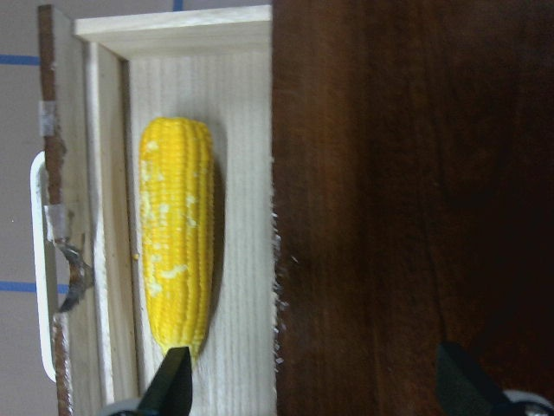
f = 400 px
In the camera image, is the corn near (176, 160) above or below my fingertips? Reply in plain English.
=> The corn near (176, 160) appears above the fingertips in the camera image.
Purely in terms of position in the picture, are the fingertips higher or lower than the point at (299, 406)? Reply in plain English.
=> The fingertips are higher in the picture.
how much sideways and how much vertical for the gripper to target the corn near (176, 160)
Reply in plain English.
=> Move 8.1 cm to the left and 7.7 cm up.
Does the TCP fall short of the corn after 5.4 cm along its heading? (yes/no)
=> Yes.
